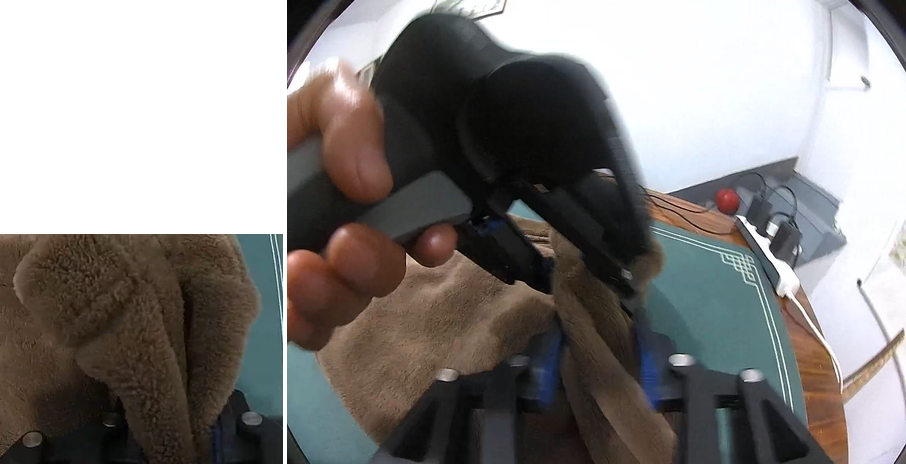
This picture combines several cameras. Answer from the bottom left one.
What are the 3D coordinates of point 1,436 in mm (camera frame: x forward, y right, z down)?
(121, -74, 49)

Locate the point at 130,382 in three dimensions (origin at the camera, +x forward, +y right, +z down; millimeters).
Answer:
(86, -4, 11)

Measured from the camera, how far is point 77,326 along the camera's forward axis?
8.4cm

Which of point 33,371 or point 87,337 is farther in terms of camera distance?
point 33,371

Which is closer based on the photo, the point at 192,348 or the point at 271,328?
the point at 192,348

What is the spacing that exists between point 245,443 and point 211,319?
49 millimetres

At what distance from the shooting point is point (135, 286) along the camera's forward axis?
8.4 cm

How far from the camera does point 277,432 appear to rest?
2.89 inches

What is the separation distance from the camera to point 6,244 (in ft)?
0.355

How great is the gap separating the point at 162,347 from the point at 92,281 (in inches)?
1.22

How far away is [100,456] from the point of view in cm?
7.2

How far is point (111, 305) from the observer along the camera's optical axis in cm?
8.3

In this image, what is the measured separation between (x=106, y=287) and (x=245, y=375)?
0.708 feet

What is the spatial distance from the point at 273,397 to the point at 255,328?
3.71 inches

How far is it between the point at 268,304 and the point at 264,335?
1.47 inches

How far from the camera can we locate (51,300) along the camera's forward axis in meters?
0.080

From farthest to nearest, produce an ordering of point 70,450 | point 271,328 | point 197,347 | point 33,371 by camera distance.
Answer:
point 271,328, point 33,371, point 197,347, point 70,450

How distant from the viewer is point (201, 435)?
8.9cm

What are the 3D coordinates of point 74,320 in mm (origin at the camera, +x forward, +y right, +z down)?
(83, -22, -9)

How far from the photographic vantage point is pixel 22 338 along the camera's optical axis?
0.120 meters

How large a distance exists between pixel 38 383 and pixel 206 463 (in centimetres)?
8.4

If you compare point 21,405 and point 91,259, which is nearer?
point 91,259

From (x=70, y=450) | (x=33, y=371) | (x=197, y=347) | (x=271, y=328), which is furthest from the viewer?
(x=271, y=328)
